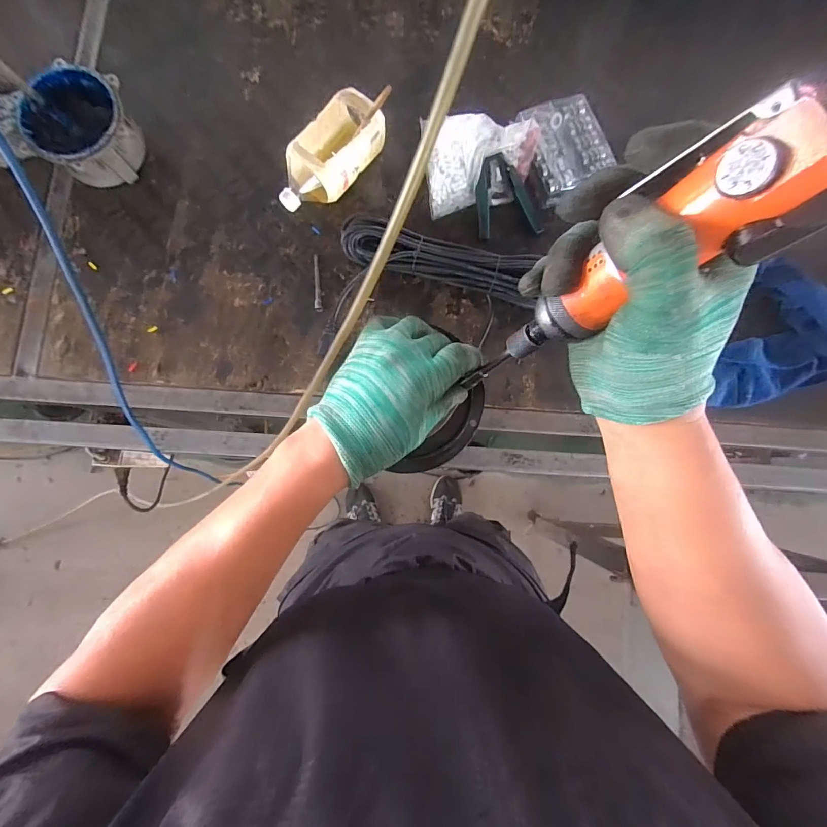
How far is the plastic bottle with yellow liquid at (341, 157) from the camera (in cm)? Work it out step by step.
Opposite edges: (390, 88), (281, 204)
Real size ~ 26.2 cm
Size in pixels = sqrt((390 - 281)**2 + (204 - 88)**2) = 159 px
Focal length ~ 390 px
Distance from the camera = focal length * real size / size in pixels = 390 * 26.2 / 159 = 64.3 cm
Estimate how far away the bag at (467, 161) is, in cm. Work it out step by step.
Opposite edges: (428, 165), (531, 164)
Real size ~ 17.5 cm
Size in pixels = sqrt((531 - 428)**2 + (165 - 164)**2) = 103 px
Distance from the camera = focal length * real size / size in pixels = 390 * 17.5 / 103 = 66.3 cm
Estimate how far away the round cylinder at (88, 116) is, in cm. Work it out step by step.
Opposite edges: (18, 127), (140, 127)
Real size ~ 19.5 cm
Size in pixels = 140 - 18 = 122 px
Distance from the camera = focal length * real size / size in pixels = 390 * 19.5 / 122 = 62.3 cm
